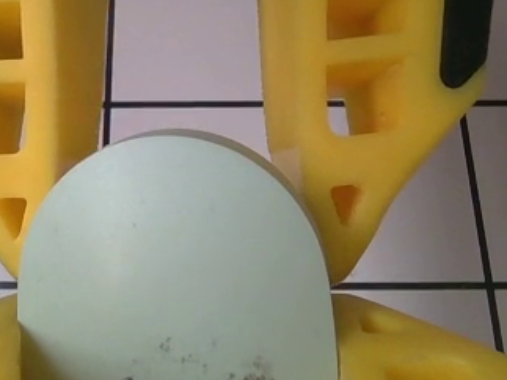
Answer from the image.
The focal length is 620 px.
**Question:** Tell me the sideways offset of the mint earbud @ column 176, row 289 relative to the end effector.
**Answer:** left: 0.1 cm

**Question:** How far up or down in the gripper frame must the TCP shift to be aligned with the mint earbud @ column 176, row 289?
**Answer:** up: 1.9 cm

